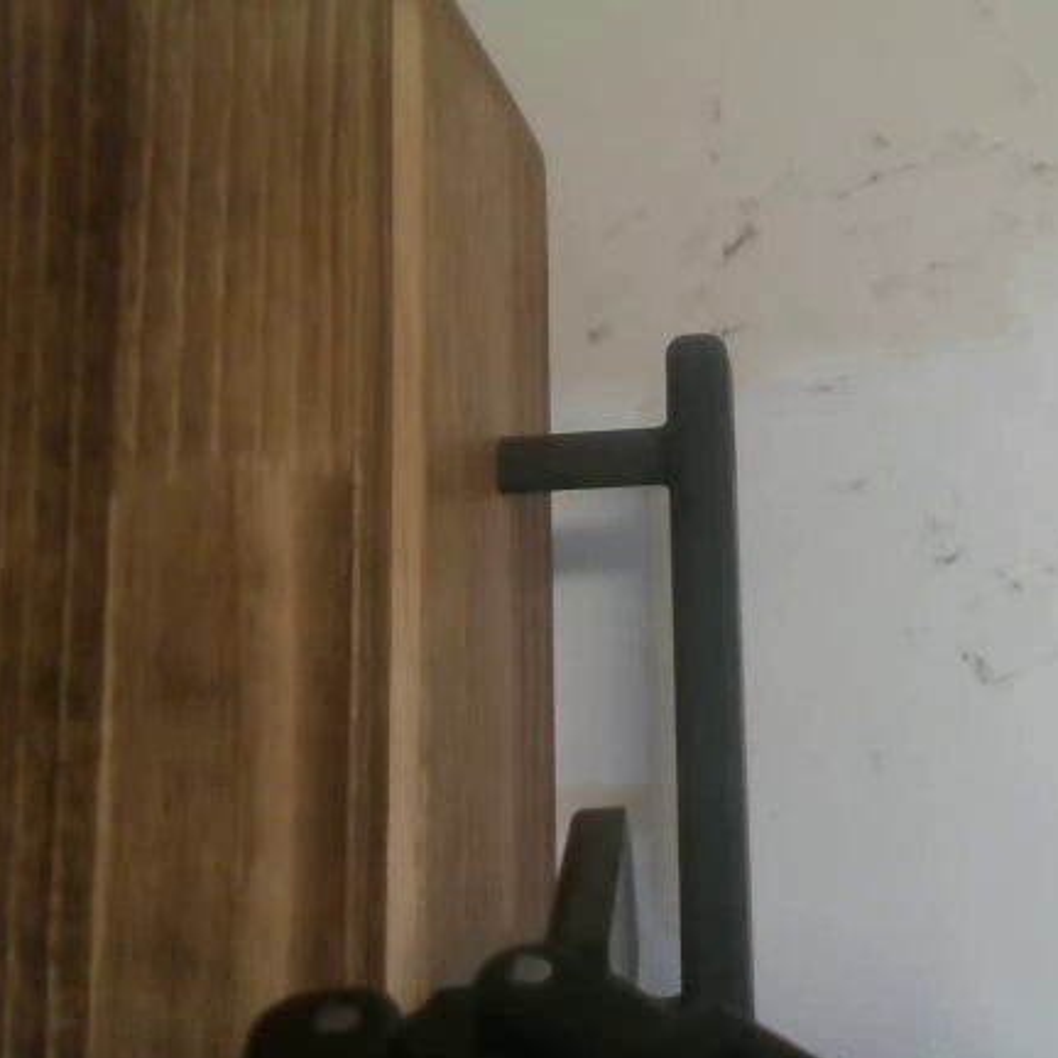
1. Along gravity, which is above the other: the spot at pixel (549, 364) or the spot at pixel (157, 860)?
spot at pixel (157, 860)
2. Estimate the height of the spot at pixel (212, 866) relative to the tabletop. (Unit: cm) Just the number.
13.8
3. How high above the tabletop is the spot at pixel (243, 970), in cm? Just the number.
13.7
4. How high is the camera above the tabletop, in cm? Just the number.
39.1
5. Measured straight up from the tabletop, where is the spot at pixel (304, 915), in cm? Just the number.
13.7
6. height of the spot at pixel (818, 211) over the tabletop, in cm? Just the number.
0.0
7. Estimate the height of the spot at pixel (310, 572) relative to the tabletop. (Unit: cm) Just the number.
13.7
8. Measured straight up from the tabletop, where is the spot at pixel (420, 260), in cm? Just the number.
12.2
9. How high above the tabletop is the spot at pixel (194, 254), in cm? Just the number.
13.8
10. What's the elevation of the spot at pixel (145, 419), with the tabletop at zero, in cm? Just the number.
13.9
